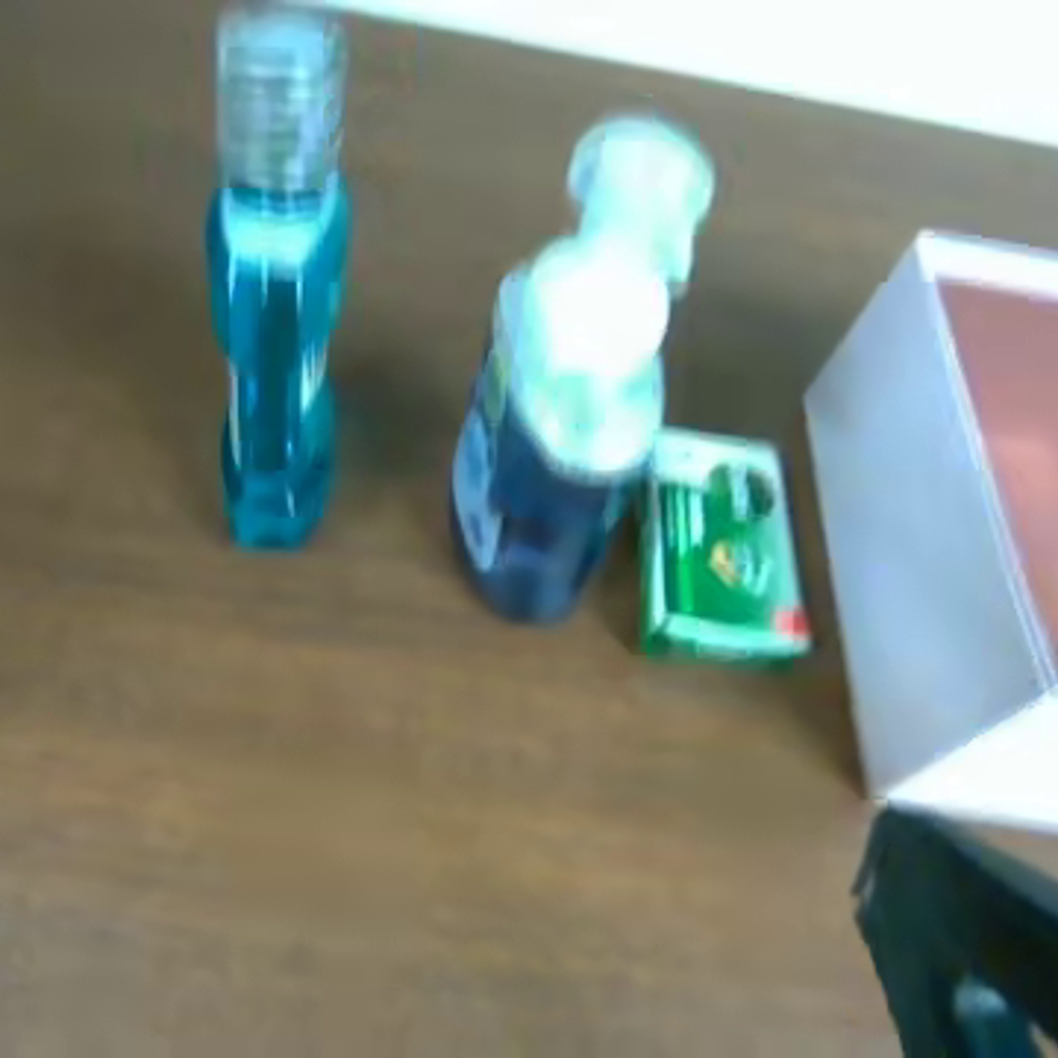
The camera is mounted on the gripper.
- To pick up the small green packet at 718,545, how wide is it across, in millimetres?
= 56
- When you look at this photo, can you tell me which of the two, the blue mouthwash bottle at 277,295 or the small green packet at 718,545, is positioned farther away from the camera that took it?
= small green packet
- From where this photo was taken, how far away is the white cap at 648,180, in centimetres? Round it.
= 24
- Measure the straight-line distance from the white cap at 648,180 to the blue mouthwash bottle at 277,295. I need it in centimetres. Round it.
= 10
